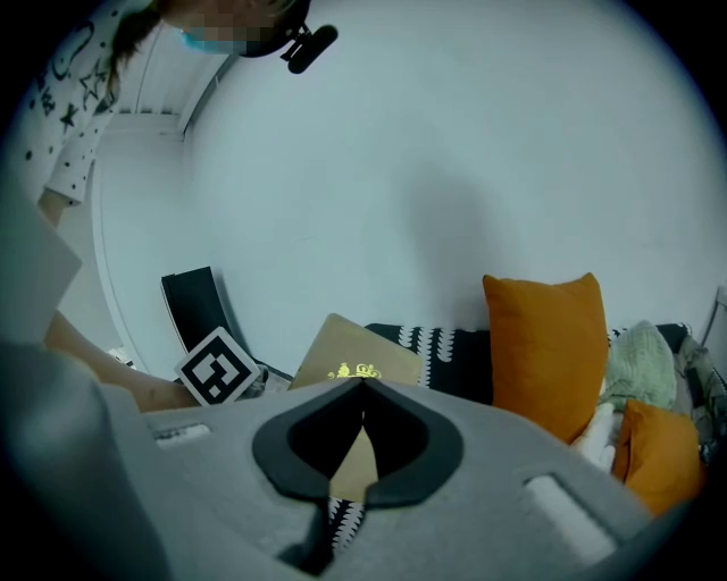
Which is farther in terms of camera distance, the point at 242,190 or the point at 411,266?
the point at 242,190

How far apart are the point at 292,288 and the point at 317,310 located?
0.17 meters

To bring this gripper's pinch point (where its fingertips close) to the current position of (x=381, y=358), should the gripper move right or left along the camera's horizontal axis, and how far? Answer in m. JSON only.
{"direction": "right", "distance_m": 0.027}

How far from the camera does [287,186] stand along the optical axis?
24.73 inches

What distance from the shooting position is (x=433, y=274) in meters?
0.49

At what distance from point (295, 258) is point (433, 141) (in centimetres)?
66.5

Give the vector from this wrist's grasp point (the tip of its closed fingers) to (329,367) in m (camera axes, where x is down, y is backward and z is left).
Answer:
(0.036, -0.090, 0.036)

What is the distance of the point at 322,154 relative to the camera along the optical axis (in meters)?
0.52

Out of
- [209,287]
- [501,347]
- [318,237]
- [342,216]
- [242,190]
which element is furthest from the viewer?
[209,287]

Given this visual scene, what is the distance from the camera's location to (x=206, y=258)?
4.248 ft

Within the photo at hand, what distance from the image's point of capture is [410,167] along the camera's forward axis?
0.42m

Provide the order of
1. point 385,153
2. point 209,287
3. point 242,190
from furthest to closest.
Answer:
1. point 209,287
2. point 242,190
3. point 385,153

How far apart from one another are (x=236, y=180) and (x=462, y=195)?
1.17 metres

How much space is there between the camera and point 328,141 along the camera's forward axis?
489mm

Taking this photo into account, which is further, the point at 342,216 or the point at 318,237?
the point at 318,237

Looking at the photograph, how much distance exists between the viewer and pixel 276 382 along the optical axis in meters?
1.19

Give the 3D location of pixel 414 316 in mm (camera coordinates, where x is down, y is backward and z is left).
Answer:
(76, -560, -162)

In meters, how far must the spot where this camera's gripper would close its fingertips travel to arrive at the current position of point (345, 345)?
0.11

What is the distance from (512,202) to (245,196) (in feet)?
3.86

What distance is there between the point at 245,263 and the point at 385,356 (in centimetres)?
109.0

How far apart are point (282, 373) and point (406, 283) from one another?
3.916ft

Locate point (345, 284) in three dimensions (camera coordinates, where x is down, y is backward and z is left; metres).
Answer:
(-0.033, -0.643, 0.073)

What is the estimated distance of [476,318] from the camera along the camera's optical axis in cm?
46.8

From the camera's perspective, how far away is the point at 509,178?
31.8cm

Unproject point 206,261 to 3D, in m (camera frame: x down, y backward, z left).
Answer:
(-0.309, -1.314, 1.553)

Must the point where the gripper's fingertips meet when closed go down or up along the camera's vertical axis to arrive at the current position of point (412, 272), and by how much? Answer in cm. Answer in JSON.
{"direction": "up", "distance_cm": 11.6}

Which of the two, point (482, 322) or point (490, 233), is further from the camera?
point (482, 322)
